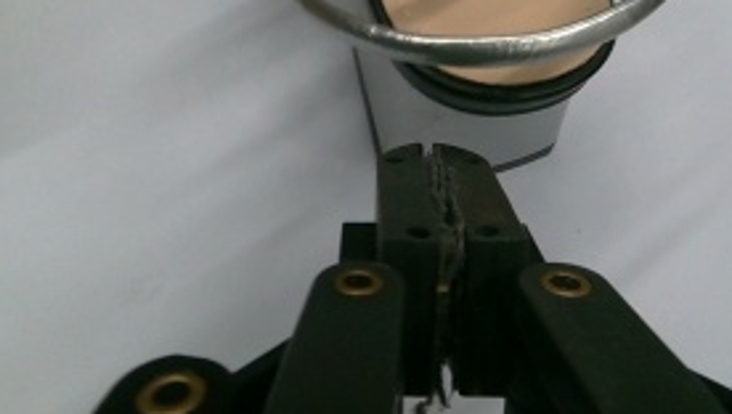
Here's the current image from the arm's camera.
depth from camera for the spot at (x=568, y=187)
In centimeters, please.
15.9 cm
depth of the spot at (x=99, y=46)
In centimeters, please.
17.2 cm
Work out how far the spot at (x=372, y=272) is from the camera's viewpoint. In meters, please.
0.073 m
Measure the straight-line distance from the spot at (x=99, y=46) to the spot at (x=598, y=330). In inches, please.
6.4 in
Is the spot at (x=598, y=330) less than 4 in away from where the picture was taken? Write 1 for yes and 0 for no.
1
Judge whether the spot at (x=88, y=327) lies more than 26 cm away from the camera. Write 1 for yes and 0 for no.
0
